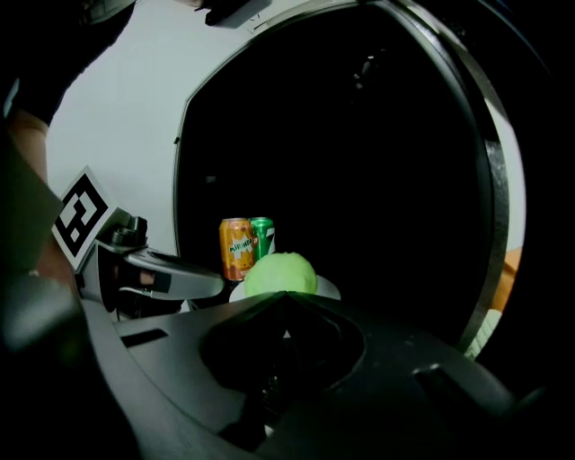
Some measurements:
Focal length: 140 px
- Which is closer to where the photo was taken from, pixel (203, 334) or pixel (262, 220)?
= pixel (203, 334)
- Give the depth of pixel (251, 241) relative to the camera. [mm]
= 239
- how far pixel (203, 334) from pixel (262, 220)
[mm]
= 235
